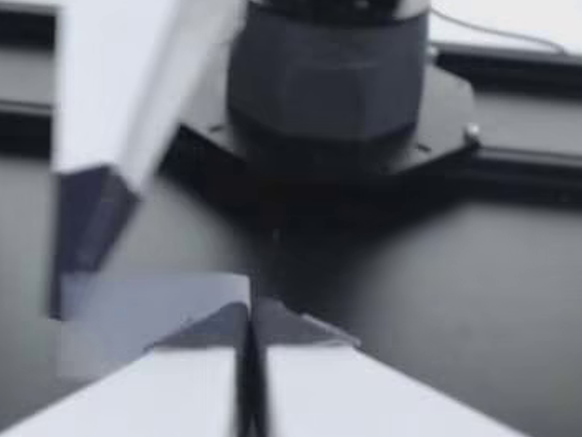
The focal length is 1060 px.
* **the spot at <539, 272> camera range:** 57.3 cm.
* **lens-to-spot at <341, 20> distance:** 61.7 cm.
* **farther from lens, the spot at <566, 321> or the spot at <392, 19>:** The spot at <392, 19>.
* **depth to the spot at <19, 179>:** 62.0 cm.
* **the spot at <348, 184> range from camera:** 61.2 cm.
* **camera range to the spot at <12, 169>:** 62.9 cm.
